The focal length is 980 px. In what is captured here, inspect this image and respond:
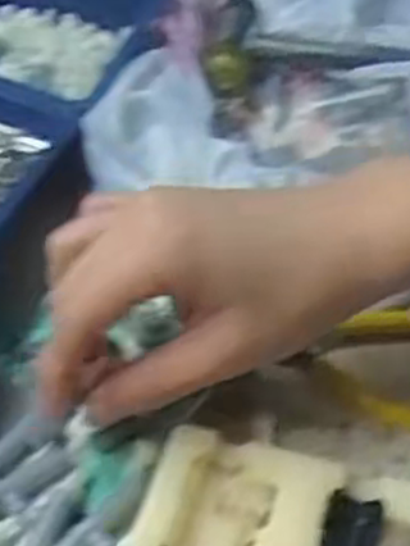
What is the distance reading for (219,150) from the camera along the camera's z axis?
0.420 meters

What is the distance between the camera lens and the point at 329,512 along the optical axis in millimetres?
325

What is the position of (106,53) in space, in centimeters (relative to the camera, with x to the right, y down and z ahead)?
(-5.1, -11.2, 51.4)

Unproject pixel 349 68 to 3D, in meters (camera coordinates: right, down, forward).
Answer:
(0.070, -0.099, 0.505)

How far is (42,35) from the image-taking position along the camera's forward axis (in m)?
0.524

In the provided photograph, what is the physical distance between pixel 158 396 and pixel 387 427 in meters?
0.096

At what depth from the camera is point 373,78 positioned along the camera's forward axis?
497mm

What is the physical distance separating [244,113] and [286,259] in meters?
0.205

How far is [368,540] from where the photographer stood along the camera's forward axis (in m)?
0.321

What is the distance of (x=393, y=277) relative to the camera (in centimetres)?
32.6

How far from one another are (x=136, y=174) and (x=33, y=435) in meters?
0.126

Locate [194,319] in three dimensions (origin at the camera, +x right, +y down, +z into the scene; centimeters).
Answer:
(-0.4, 1.5, 32.1)

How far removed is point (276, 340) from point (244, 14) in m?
0.242

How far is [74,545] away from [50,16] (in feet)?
1.020

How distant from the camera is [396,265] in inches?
12.79

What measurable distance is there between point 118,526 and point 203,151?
16.4 centimetres

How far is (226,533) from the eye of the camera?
317 millimetres

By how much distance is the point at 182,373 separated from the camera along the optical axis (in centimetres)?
32.4
